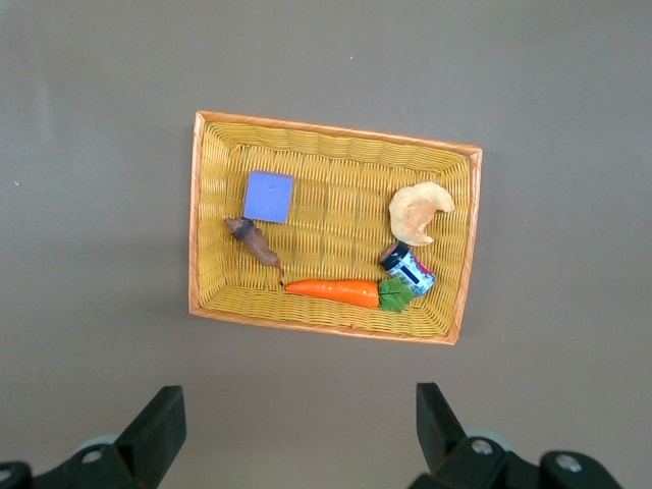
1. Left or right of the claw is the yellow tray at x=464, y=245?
right
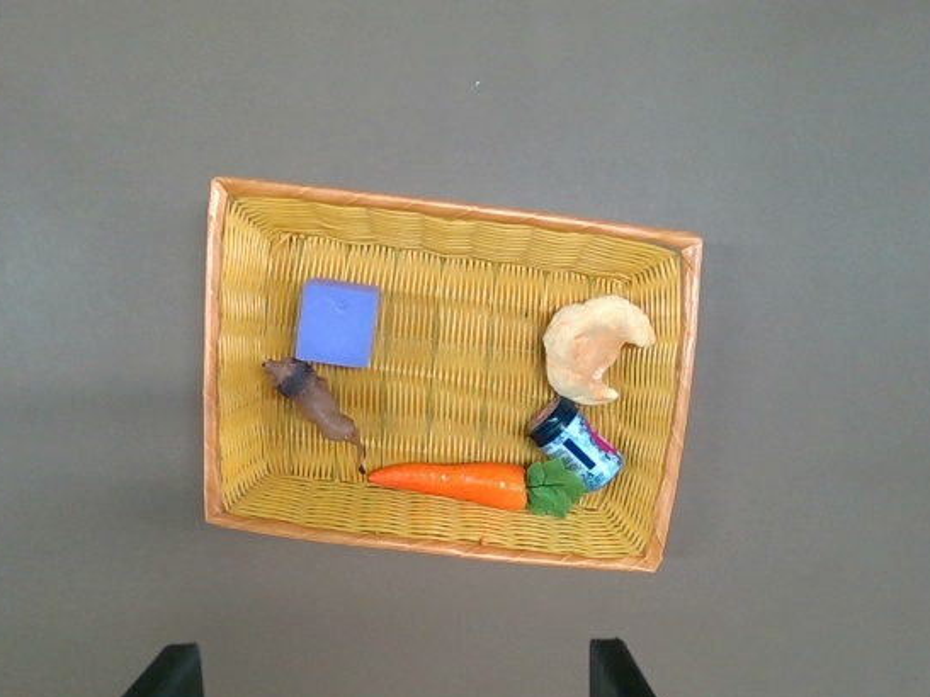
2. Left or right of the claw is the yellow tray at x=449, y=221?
right
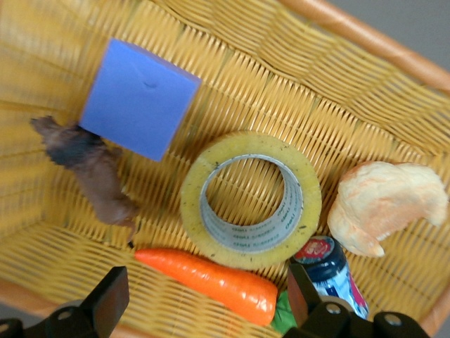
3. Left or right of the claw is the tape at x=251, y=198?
right
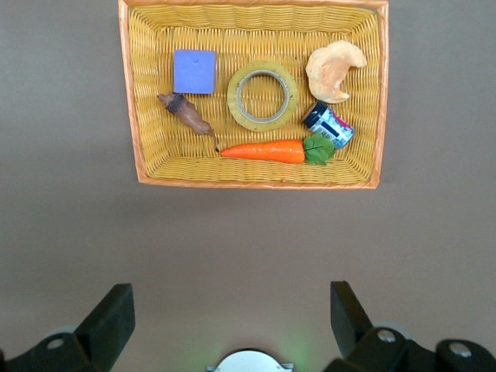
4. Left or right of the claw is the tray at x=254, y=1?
right
